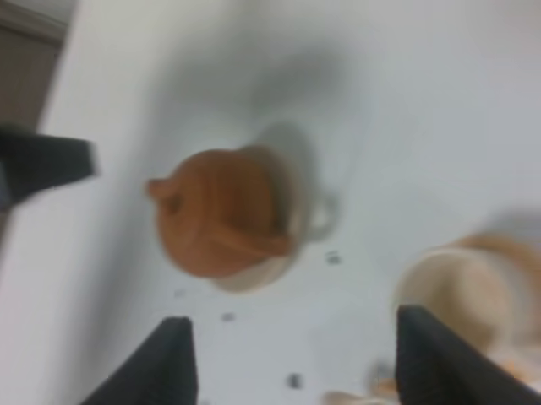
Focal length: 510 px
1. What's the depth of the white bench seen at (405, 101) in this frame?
31.0cm
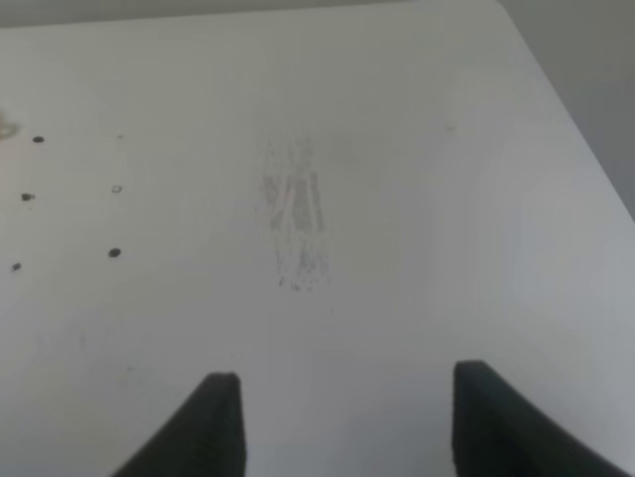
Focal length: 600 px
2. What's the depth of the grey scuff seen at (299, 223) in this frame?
46.8cm
